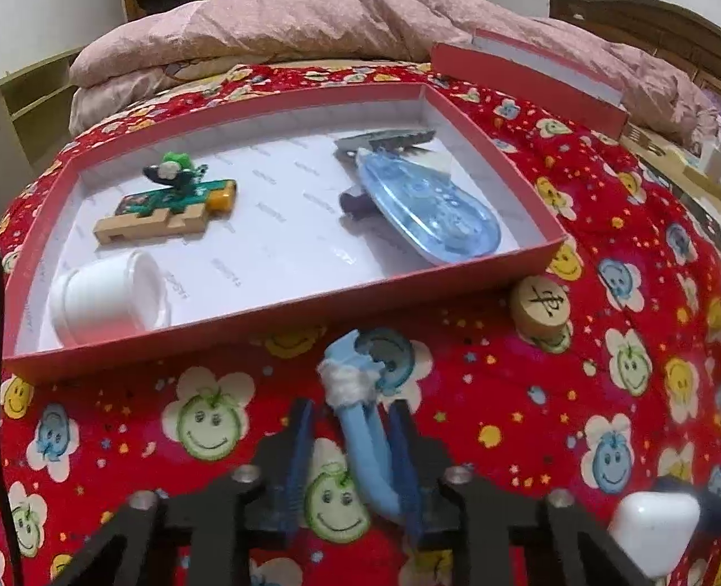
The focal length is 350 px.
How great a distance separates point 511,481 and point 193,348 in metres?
0.133

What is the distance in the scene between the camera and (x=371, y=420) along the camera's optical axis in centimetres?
11.3

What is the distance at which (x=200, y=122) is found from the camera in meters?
0.205

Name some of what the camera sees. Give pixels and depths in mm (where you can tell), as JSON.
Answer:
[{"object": "red tray", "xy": [277, 325], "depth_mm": 122}, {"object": "pink quilt", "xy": [305, 21]}, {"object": "bed", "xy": [531, 387], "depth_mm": 131}, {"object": "grey clip", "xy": [384, 140], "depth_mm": 166}]

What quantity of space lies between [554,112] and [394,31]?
440mm

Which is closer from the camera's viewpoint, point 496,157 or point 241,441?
point 241,441

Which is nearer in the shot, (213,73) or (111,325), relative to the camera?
(111,325)

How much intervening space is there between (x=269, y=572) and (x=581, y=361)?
0.528 ft

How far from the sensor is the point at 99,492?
0.093 m

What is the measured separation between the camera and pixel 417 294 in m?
0.132

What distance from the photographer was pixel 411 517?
0.070 m

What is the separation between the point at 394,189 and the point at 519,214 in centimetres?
7.4

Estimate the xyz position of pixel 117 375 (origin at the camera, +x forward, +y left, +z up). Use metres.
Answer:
(0.122, 0.108, -0.035)

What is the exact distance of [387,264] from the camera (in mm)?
161

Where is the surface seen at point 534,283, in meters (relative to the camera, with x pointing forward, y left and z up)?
(0.150, -0.083, 0.006)

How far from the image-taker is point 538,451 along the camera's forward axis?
115mm

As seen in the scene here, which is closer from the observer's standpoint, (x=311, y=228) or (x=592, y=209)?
(x=311, y=228)

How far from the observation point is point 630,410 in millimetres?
124
